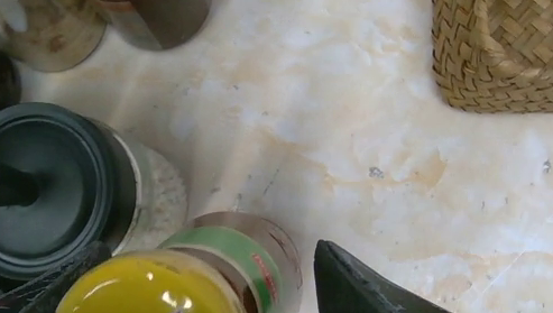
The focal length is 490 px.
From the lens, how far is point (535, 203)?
0.259 meters

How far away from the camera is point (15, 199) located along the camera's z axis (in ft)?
0.465

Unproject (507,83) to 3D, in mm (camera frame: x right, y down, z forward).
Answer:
(97, -30, 217)

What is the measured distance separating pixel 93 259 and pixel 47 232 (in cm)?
4.4

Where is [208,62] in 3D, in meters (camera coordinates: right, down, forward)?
(-0.039, -0.053, 0.276)

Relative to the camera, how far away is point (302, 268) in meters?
0.257

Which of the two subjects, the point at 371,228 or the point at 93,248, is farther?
the point at 371,228

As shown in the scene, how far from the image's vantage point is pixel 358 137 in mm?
266

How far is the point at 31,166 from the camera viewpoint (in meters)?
0.157

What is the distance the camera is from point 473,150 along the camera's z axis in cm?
26.3

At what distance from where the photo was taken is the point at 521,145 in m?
0.263

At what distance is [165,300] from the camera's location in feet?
0.233

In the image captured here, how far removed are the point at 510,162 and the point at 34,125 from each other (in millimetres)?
228

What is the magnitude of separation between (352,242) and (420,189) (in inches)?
1.76

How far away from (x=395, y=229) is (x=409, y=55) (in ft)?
0.306

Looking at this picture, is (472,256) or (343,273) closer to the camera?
(343,273)

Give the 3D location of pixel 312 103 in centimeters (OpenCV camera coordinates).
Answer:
(1.9, -2.8, 27.0)

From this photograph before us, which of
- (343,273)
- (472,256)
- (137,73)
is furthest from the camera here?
(137,73)

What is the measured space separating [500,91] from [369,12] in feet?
0.276

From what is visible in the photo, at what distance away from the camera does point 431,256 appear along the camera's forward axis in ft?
0.841

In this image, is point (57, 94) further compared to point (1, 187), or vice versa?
point (57, 94)

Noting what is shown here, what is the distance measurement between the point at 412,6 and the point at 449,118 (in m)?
0.064

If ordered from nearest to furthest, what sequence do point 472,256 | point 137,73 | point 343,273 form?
point 343,273
point 472,256
point 137,73
